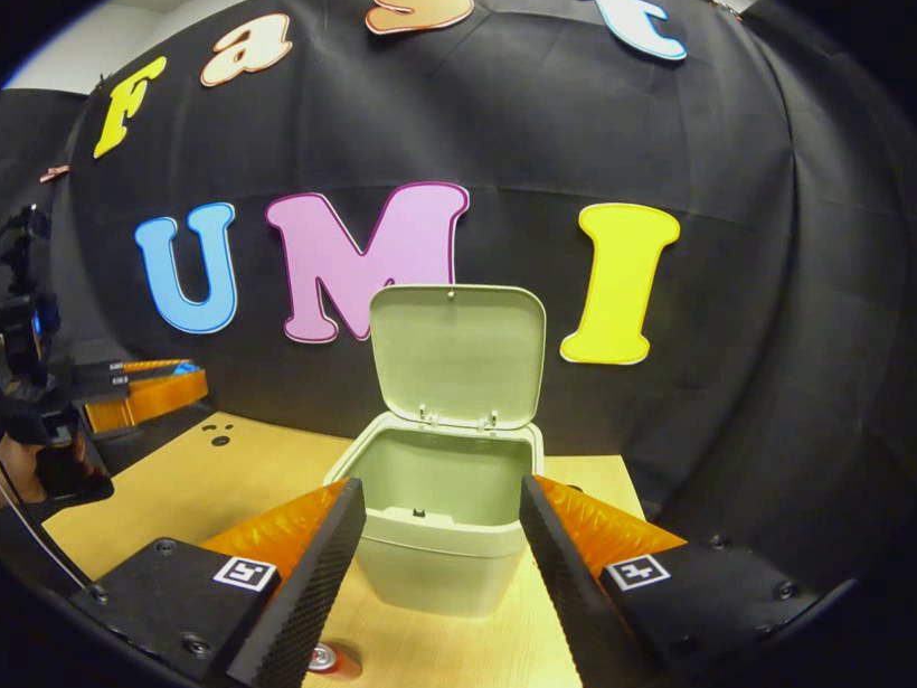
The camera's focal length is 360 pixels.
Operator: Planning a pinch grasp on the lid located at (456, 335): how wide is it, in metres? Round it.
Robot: 0.19
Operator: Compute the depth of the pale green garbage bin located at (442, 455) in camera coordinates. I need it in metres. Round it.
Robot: 0.46
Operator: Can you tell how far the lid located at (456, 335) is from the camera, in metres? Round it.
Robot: 0.37
